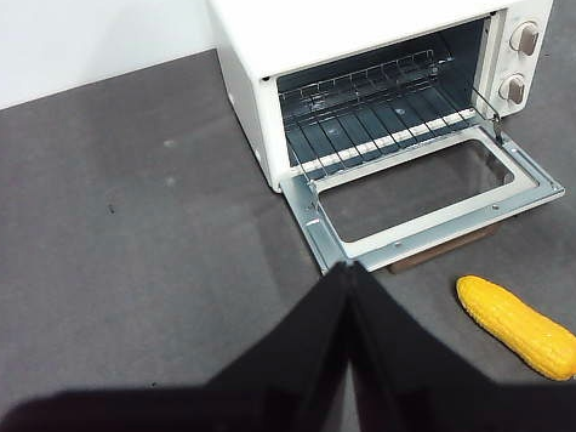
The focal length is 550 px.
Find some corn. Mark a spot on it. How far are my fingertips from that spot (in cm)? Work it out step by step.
Where the fingertips would meet: at (351, 300), depth ~ 12.3 cm
Corn: at (539, 340), depth ~ 50.9 cm
Forward = object depth - fingertip depth = 50.9 - 12.3 = 38.6 cm
Right of the fingertips ~ 17.5 cm
Down from the fingertips ~ 12.9 cm
Distance = sqrt(forward**2 + right**2 + down**2) = sqrt(38.6**2 + 17.5**2 + 12.9**2) = 44.3 cm
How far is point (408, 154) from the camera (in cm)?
68.4
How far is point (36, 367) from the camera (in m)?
0.545
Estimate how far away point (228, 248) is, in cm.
63.9
